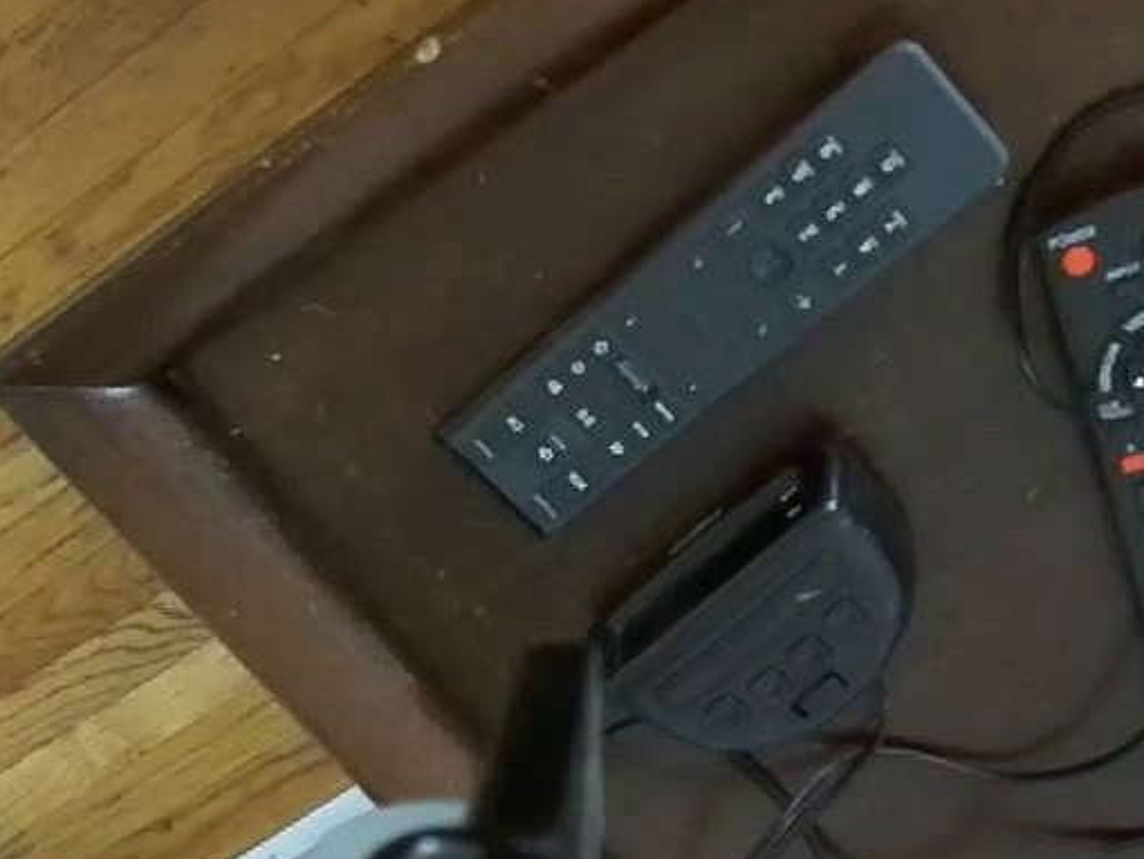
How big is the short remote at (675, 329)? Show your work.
Physical size ≈ 17.0 cm
Endpoints: (486, 481), (963, 100)
Size in the image = sqrt((963 - 486)^2 + (481 - 100)^2) = 610 px
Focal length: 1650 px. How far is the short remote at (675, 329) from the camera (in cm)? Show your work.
Depth = focal length * physical size / size in the image = 1650 * 17.0 / 610 = 46.0 cm
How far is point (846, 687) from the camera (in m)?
0.477
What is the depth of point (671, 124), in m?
0.446
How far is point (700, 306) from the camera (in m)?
0.447
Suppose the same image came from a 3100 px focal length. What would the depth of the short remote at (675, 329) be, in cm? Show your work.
Depth = focal length * physical size / size in the image = 3100 * 17.0 / 610 = 86.4 cm
